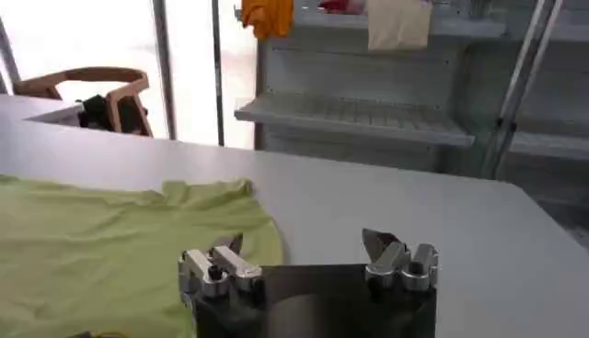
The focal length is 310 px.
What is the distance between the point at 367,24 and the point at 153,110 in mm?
1553

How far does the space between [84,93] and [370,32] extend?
75.02 inches

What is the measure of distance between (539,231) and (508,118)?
2.028ft

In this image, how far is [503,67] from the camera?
945 mm

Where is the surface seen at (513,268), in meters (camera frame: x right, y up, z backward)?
(0.267, -0.116, -0.374)

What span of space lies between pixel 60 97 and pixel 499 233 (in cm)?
217.1

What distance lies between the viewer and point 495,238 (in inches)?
16.99

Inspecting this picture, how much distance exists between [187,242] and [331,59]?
1.236 metres

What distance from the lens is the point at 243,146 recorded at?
1909mm

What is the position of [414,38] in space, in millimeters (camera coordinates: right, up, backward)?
(380, 446, -988)

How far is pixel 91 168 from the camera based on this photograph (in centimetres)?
55.6

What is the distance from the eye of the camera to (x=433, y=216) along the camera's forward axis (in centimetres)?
47.6

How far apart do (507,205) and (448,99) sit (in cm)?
99.4

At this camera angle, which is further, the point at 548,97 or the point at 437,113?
the point at 437,113

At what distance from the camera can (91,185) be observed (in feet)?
1.643

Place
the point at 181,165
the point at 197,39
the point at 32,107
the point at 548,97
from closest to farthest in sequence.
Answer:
the point at 181,165 < the point at 32,107 < the point at 548,97 < the point at 197,39

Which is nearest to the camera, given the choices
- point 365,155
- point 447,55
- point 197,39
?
point 447,55

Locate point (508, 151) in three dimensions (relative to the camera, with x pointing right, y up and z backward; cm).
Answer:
(68.1, 7.7, -97.8)

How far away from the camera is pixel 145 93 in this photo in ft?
6.450

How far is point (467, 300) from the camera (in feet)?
1.065

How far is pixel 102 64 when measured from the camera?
196.2 cm

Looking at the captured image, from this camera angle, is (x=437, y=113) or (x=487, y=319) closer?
(x=487, y=319)

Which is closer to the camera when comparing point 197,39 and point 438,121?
point 438,121
